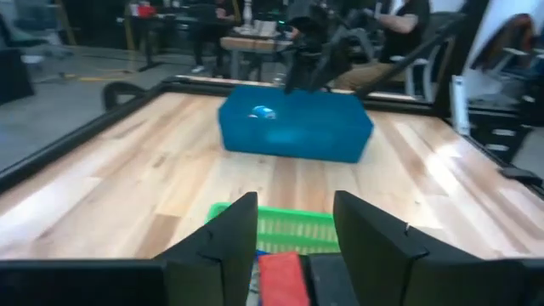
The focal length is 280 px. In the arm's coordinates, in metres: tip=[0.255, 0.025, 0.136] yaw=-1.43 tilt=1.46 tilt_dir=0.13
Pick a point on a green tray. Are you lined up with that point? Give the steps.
Green tray: pixel (289, 224)
Spot straight below the gripper: below the picture
Offset right in the picture ≈ 0.011 m
Offset up in the picture ≈ 0.119 m
Picture right, in the arm's axes = (cos(yaw), sin(yaw)) = (cos(-1.43), sin(-1.43)) = (0.140, -0.990)
Picture up, in the arm's axes = (-sin(yaw), cos(yaw)) = (0.990, 0.140)
Move = offset right · picture right + offset up · picture up = 0.011 · (0.140, -0.990) + 0.119 · (0.990, 0.140) = (0.119, 0.006) m
Goal = tip + move = (0.255, 0.025) + (0.119, 0.006) = (0.374, 0.031) m
Distance to move = √(0.119² + 0.006²) = 0.119 m
Lined up (within 0.02 m)? 0.119 ≥ 0.02, so no
